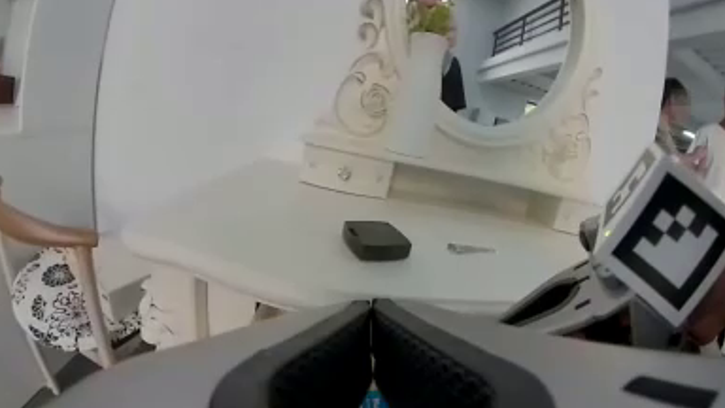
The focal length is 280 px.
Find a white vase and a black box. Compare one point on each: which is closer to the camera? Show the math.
White vase: pixel (414, 114), depth ≈ 53.3 cm
Black box: pixel (370, 240), depth ≈ 30.5 cm
Depths: 30.5 < 53.3
Closer: black box
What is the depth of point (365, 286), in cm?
25.5
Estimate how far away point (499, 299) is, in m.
0.273
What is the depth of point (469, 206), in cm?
62.9
